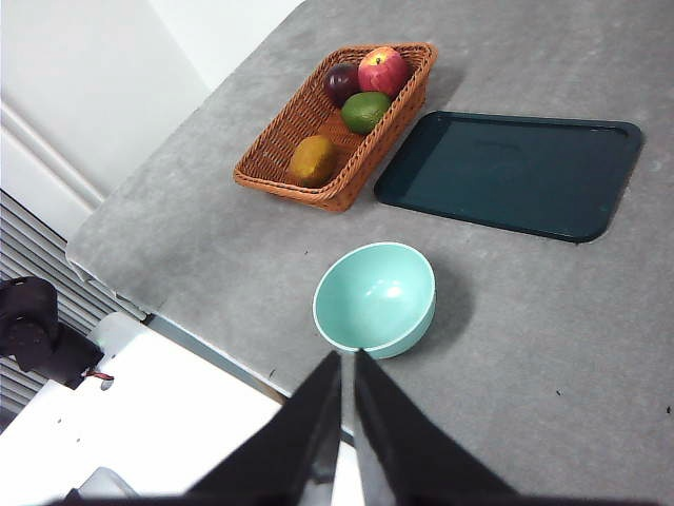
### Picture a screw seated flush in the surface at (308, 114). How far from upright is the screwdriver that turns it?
74°.

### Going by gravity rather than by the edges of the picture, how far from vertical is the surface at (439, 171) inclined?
90°.

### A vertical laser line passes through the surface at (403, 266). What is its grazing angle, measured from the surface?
27°.

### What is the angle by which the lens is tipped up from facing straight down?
45°.

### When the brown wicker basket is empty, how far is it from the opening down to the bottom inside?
5 centimetres.

